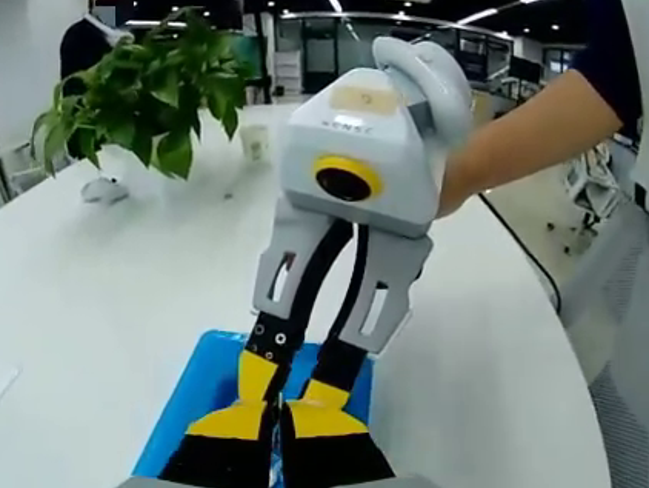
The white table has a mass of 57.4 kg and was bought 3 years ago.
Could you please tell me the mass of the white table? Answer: The white table has a mass of 57.4 kg.
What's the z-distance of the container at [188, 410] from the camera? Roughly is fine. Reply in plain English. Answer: The camera is separated from the container at [188, 410] by 7 inches.
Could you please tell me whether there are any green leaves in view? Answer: Yes, there are green leaves on the left side of the photo.
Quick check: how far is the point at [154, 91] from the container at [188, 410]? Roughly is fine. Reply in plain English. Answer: The vector from the point at [154, 91] to the container at [188, 410] has a length of 15 inches.
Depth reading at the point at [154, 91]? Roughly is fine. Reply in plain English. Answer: The camera is separated from the point at [154, 91] by 14 inches.
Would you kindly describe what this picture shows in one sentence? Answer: A person's arm reaches over a white table with a grey and white hand-held gripper, its black and yellow fingers above a blue tray, with a green leafy plant nearby and an office-like room behind.
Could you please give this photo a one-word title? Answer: Gripper
